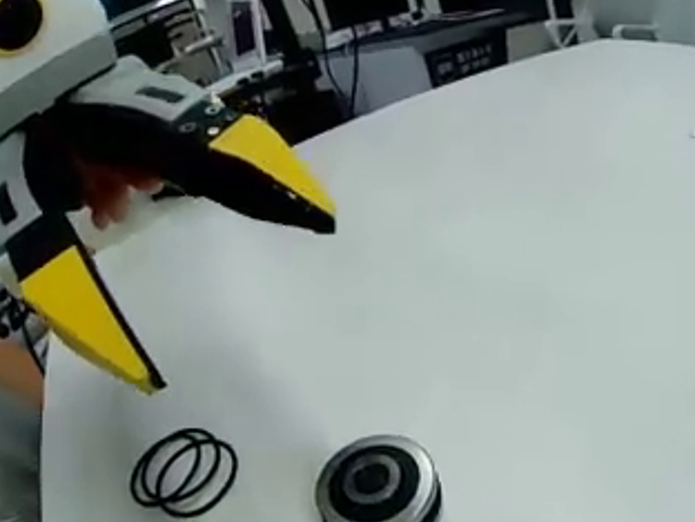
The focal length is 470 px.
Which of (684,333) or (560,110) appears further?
(560,110)

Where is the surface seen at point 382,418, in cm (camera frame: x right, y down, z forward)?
(1.5, 6.5, 18.9)

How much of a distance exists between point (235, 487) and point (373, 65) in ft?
7.239

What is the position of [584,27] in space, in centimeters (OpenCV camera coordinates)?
(119.4, -122.7, 198.7)

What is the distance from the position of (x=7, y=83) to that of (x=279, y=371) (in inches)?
7.34

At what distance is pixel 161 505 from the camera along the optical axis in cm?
17.7

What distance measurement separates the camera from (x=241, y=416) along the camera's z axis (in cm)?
21.6

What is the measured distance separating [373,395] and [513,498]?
0.081 m

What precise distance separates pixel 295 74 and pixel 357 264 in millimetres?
540

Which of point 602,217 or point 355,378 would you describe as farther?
point 602,217

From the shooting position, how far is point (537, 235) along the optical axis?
0.273 meters

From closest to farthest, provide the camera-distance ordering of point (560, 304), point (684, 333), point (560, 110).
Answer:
point (684, 333) → point (560, 304) → point (560, 110)

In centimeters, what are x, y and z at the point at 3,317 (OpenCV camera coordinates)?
(-60.3, 8.1, 66.2)

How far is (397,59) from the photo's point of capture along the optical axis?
2.023 metres

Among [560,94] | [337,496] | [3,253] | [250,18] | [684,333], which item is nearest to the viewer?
[3,253]

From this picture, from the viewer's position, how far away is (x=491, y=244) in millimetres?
279

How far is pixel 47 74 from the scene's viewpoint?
0.146 meters

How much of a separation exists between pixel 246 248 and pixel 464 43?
202.3cm

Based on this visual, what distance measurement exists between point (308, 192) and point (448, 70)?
7.100 ft

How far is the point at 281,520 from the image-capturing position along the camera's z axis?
15.7 centimetres

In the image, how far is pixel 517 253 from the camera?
263mm

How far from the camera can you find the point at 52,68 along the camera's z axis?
0.146 meters
